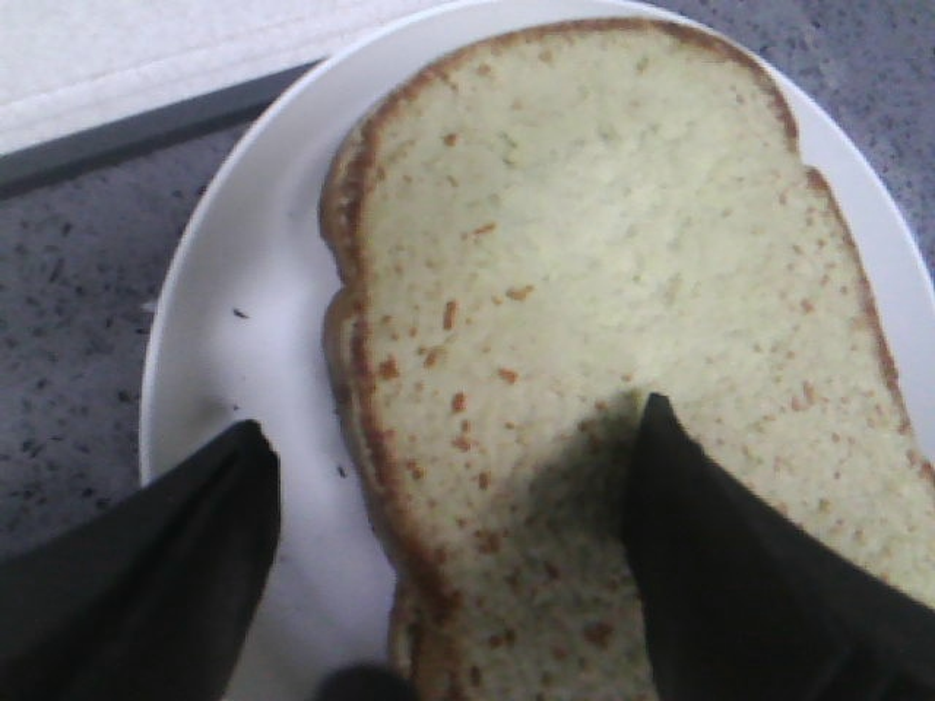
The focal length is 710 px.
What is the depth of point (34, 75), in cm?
13.7
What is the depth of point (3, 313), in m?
0.135
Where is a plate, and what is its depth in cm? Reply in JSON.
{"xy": [252, 284], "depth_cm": 14.1}
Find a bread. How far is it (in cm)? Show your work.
Pixel: (579, 219)
Opposite edges: (342, 419), (871, 300)
Apparent size = √((871 − 342)² + (419 − 300)²) = 542 px
Physical size ≈ 10.6 cm
Depth = focal length × physical size ÷ apparent size = 710 × 10.6 ÷ 542 = 13.9 cm
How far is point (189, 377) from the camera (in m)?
0.135
